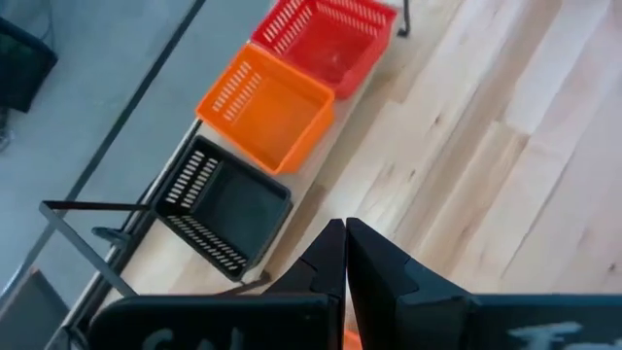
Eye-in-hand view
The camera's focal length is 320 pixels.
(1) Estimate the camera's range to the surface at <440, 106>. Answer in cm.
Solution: 40.8 cm
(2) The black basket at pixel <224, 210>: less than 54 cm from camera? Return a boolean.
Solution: true
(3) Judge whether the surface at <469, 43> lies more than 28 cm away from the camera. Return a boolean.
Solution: true
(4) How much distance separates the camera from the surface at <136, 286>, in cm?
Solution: 48.6 cm
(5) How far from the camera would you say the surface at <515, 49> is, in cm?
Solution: 39.5 cm
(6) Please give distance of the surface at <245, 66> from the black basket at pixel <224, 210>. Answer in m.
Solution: 0.192 m
